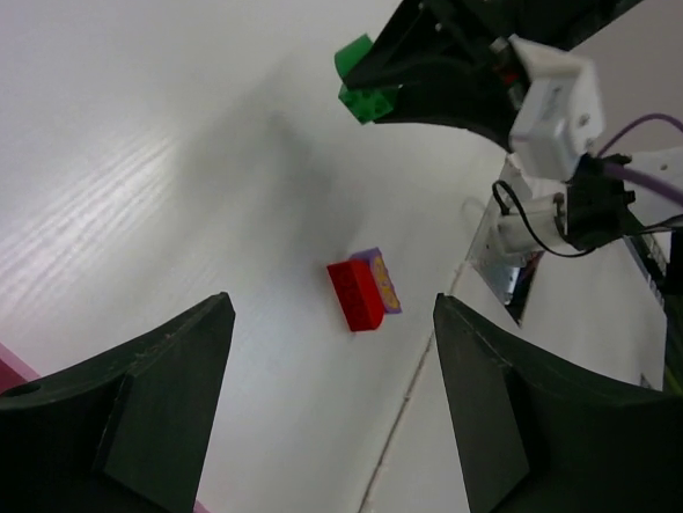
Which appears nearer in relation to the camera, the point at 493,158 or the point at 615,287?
the point at 493,158

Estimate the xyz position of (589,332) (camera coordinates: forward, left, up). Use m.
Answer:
(0.709, -0.395, -0.121)

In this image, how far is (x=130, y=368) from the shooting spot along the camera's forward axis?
88 millimetres

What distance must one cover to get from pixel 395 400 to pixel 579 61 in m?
0.313

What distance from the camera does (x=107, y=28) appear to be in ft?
1.024

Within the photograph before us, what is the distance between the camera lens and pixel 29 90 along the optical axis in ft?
0.905

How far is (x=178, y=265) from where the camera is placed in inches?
12.41

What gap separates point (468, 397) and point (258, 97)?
33.8 cm

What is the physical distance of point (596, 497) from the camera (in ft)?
0.191

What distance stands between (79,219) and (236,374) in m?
0.146

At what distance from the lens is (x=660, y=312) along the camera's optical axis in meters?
0.955

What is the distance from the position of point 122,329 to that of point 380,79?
0.234 meters

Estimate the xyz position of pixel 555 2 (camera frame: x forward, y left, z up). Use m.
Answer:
(0.259, -0.126, 0.149)

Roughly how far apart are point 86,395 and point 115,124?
28.1 centimetres

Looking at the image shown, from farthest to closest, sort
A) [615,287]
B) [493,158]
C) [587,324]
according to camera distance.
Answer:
[615,287] > [587,324] > [493,158]

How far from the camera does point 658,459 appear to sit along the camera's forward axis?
47 mm

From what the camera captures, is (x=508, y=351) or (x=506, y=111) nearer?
(x=508, y=351)

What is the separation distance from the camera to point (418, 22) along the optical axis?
0.961 ft

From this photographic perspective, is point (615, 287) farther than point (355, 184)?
Yes

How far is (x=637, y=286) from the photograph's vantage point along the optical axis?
89.3 cm

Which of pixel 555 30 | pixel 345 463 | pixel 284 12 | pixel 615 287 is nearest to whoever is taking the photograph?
pixel 555 30

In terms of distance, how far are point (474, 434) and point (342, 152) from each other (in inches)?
14.22

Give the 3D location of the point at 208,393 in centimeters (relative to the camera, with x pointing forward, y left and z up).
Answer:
(12.8, 3.7, -3.8)
